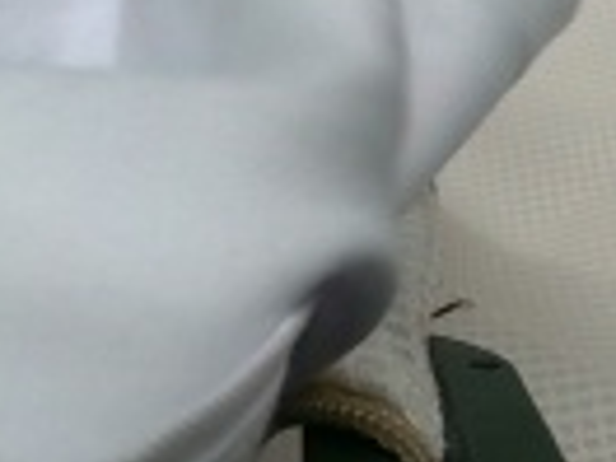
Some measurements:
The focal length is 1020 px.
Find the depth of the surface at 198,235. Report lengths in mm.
83 mm
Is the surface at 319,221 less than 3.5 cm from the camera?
no
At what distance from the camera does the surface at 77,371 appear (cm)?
7.7 cm
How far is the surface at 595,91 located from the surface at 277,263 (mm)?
214 mm
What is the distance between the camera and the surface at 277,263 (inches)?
3.2 in
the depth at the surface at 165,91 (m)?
0.094 m
